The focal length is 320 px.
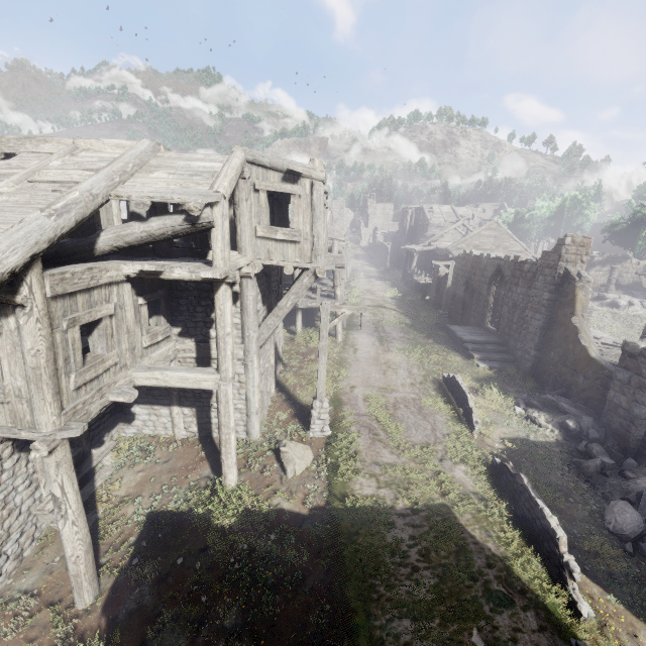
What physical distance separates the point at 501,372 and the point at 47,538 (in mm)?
18399

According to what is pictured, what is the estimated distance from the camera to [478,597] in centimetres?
697

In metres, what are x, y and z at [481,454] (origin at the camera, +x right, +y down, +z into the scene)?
(5.36, 4.44, 10.90)

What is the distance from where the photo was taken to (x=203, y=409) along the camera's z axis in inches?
437

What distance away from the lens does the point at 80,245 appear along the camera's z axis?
292 inches

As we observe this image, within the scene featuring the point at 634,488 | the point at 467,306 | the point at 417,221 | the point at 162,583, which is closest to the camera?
the point at 162,583

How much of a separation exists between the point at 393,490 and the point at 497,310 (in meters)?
15.5

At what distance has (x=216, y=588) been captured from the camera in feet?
23.6

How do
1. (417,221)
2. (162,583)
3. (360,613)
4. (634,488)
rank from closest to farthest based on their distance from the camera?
1. (360,613)
2. (162,583)
3. (634,488)
4. (417,221)

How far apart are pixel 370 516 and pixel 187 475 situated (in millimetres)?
5667

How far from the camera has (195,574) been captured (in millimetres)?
7449

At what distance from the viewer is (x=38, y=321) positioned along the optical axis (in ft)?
18.3

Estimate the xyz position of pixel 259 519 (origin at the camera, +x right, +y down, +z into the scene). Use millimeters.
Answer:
(-1683, 5238, 8617)

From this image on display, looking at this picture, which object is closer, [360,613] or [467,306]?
[360,613]

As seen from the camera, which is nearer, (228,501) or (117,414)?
(228,501)

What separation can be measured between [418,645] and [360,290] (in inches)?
1219

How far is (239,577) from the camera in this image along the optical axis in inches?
292

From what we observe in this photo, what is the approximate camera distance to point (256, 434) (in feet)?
37.0

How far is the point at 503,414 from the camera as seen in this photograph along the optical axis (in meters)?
13.1

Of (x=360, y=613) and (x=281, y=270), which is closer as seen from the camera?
(x=360, y=613)

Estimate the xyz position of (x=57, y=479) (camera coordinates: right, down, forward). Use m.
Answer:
(-5.07, 2.99, 6.16)

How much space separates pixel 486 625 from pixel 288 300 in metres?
8.85

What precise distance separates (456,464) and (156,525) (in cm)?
884
